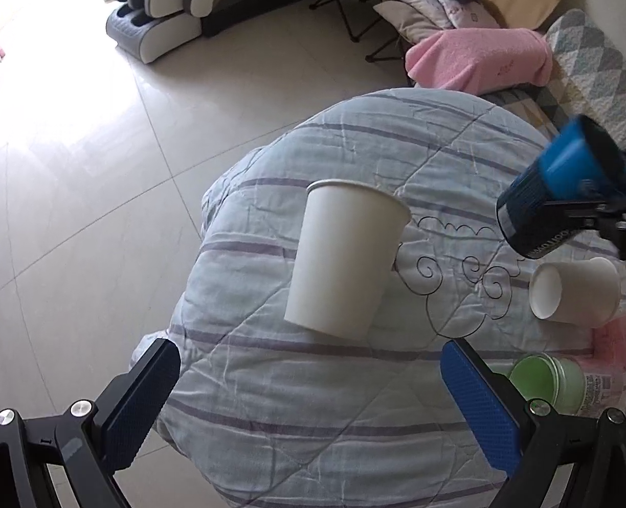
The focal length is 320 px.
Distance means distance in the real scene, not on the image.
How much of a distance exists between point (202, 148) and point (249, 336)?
101.1cm

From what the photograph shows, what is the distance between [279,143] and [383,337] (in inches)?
7.30

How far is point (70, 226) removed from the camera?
2.949 ft

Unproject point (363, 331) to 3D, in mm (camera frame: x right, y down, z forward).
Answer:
(32, 48, 190)

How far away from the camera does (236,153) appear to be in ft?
3.472

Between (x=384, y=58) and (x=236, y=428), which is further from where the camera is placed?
(x=384, y=58)

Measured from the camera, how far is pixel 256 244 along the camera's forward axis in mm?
231

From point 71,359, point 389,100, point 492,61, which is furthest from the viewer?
point 71,359

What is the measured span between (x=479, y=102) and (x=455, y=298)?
25.3 centimetres

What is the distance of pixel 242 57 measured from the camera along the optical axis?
3.979 ft

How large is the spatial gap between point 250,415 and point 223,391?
0.98 inches

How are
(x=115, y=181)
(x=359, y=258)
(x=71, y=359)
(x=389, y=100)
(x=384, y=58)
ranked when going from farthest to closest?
(x=384, y=58), (x=115, y=181), (x=71, y=359), (x=389, y=100), (x=359, y=258)

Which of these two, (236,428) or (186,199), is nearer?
(236,428)

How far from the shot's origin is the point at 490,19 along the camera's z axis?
862mm

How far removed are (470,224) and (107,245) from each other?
1.052 metres

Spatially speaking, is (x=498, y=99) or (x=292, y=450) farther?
(x=498, y=99)

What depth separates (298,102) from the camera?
1162mm

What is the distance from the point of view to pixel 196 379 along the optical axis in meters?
0.199

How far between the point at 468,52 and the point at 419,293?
0.726m

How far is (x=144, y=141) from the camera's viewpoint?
3.385 feet

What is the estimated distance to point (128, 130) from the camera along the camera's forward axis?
1039 millimetres

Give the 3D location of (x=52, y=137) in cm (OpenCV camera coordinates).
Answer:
(-118.4, -52.9, 99.1)

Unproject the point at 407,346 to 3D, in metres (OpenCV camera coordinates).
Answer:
(0.071, 0.070, 0.223)
